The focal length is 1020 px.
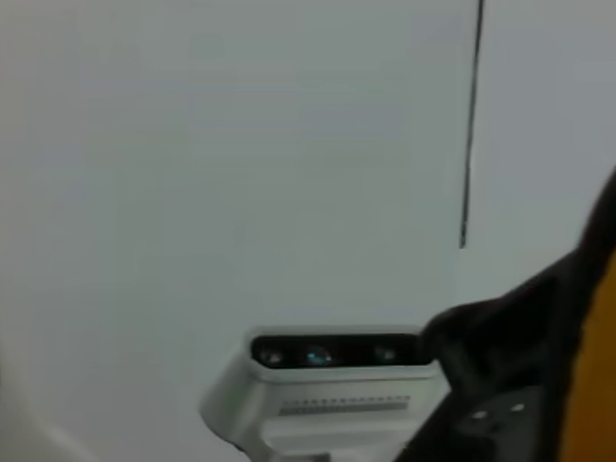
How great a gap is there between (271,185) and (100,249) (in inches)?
4.98

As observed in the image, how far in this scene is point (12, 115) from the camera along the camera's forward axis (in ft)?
2.370

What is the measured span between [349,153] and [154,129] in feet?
0.450

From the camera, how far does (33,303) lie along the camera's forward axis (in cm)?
70.7

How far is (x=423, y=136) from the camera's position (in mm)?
711

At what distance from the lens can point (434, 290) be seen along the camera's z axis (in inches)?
27.48

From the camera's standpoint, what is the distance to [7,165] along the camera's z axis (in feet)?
2.357

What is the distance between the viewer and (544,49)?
28.14 inches

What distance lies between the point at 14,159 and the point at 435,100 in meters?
0.296

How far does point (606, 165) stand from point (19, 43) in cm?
41.7

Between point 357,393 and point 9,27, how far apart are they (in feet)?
1.488

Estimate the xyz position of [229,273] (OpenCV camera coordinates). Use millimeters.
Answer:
(-54, 29, 704)

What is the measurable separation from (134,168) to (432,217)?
0.688 feet

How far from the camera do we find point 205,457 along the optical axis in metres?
0.691

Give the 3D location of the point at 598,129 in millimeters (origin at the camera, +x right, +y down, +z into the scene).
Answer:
(199, -70, 708)

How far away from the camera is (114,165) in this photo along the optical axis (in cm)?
71.6

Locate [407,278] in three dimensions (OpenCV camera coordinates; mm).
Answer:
(68, 32, 700)

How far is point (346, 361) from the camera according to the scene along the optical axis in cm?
39.6
